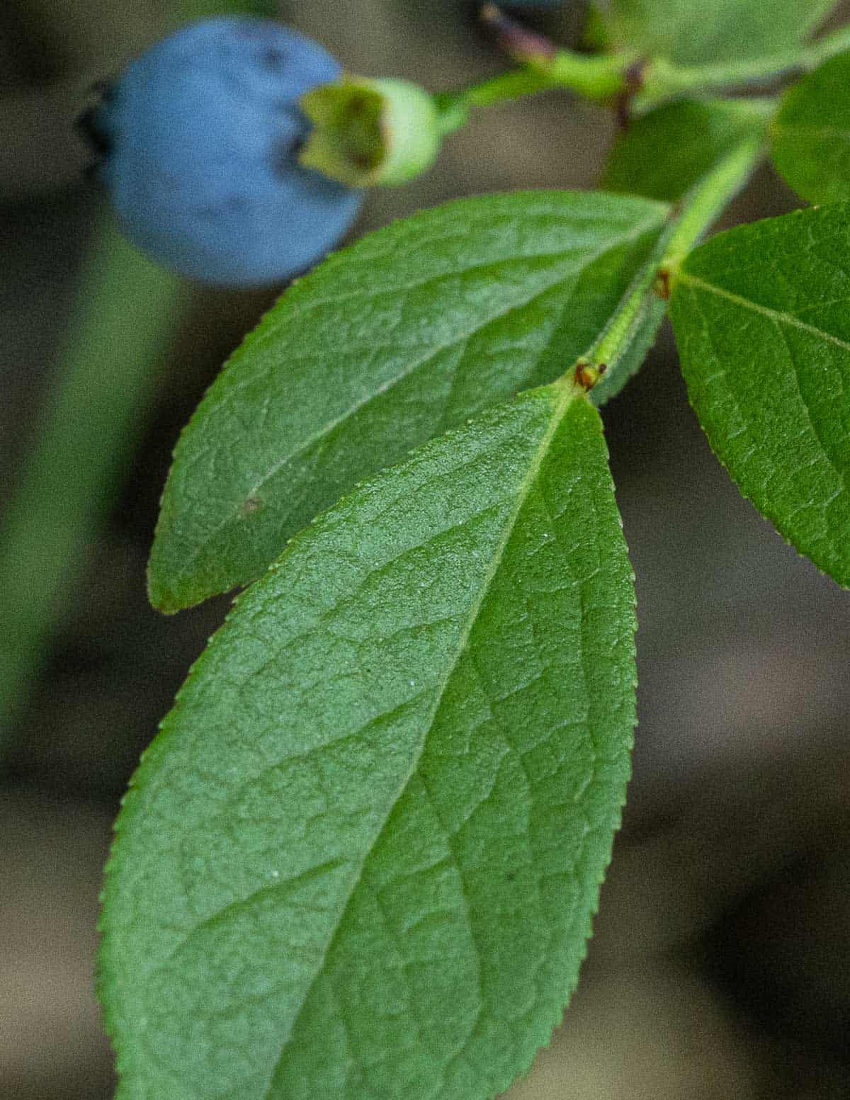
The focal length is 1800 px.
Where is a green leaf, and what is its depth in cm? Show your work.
Pixel: (387, 367)
Edge pixels: (149, 570), (642, 200)
Apparent size = √((642 - 149)² + (570 - 200)²) = 616 px
Physical size ≈ 1.7 cm
Distance = focal length · physical size / apparent size = 1800 · 1.7 / 616 = 5.0 cm
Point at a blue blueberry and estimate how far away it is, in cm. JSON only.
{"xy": [221, 154], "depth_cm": 6.0}
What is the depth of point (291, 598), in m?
0.044
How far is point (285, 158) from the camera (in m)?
0.060
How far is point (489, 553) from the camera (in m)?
0.045
